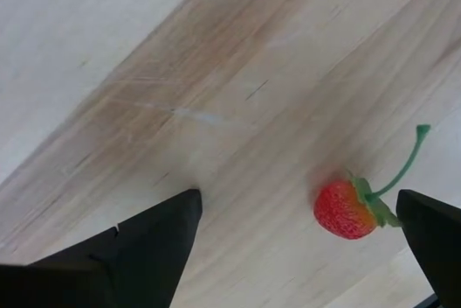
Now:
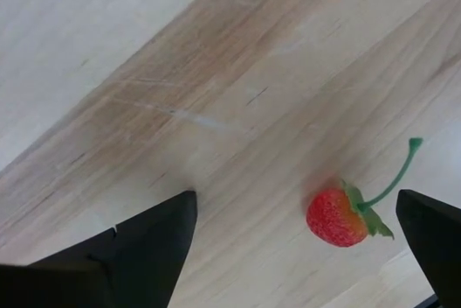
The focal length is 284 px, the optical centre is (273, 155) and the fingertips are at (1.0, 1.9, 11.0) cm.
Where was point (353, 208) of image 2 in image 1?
[360, 200]
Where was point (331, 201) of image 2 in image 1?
[338, 193]
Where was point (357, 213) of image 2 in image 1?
[365, 205]
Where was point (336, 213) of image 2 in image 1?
[343, 206]
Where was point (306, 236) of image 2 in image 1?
[315, 229]
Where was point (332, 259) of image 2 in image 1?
[341, 252]
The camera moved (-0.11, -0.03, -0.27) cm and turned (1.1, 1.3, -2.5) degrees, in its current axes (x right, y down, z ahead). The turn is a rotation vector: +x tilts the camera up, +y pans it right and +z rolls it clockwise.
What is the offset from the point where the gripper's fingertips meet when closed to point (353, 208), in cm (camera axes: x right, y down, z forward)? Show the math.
Same point in image 1: (360, 200)
Lens distortion: small
With the camera's turn undone = (360, 200) rotated by (-1.1, -1.3, 2.5) degrees = (351, 209)
Shift in x = 351 - 353 = -2 px, too small to triangulate
Estimated depth ~ 10.9 cm
Right of the camera = (x - centre x) * depth / focal length = (353 - 273) * 10.9 / 284 = 3.1 cm
Down from the camera = (y - centre y) * depth / focal length = (208 - 155) * 10.9 / 284 = 2.0 cm
Offset = (right, down, depth) - fingertips = (3.1, 2.0, 10.9) - (1.0, 1.9, 11.0) = (2.1, 0.1, -0.1) cm
Would closing now pinch that exact spot? maybe
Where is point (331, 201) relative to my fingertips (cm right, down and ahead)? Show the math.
Same point in image 1: (338, 193)
Lens distortion: small
With the camera's turn undone = (338, 193) rotated by (-1.1, -1.3, 2.5) degrees = (330, 201)
Shift in x = 330 - 331 = -1 px, too small to triangulate
Estimated depth ~ 11.0 cm
Right of the camera = (x - centre x) * depth / focal length = (331 - 273) * 11.0 / 284 = 2.2 cm
Down from the camera = (y - centre y) * depth / focal length = (201 - 155) * 11.0 / 284 = 1.8 cm
Offset = (right, down, depth) - fingertips = (2.2, 1.8, 11.0) - (1.0, 1.9, 11.0) = (1.2, -0.1, 0.0) cm
Would closing now pinch that exact spot? yes
